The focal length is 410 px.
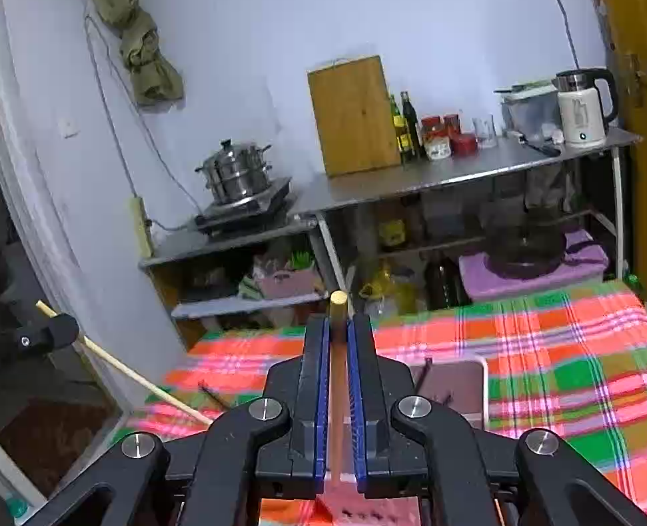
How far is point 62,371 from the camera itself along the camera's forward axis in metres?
1.99

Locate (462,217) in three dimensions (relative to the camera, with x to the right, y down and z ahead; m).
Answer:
(0.546, -0.174, 1.540)

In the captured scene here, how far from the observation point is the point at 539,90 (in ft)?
3.78

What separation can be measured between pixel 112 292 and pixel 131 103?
2.616 feet

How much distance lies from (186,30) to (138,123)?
1.555 ft

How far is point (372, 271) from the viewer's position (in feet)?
5.64

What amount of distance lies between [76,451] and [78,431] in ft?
0.46

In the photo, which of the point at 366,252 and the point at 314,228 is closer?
the point at 314,228

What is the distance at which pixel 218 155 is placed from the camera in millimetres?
1428

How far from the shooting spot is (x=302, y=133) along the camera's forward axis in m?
1.65

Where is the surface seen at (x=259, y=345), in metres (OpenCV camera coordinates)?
(-0.109, 0.142, 0.688)

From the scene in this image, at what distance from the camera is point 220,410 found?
1.771ft

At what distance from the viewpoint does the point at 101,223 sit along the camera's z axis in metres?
1.32

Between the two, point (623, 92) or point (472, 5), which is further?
point (472, 5)

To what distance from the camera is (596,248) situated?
47.62 inches

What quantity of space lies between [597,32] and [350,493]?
180.1cm

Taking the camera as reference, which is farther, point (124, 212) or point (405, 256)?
point (405, 256)
